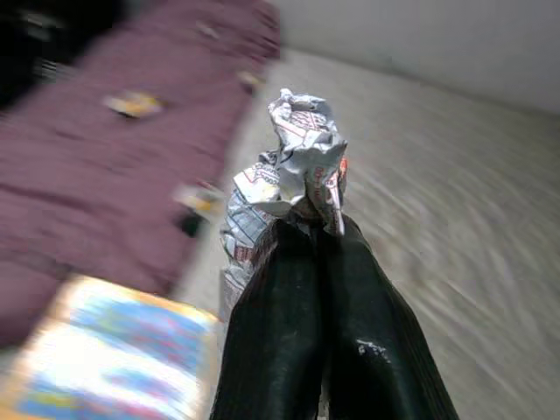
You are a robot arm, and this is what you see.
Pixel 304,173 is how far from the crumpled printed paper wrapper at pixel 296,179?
0.002 m
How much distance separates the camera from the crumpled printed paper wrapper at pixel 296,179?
0.072 m
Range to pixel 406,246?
0.626 m
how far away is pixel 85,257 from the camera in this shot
0.447 m
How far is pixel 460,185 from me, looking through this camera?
0.816 m
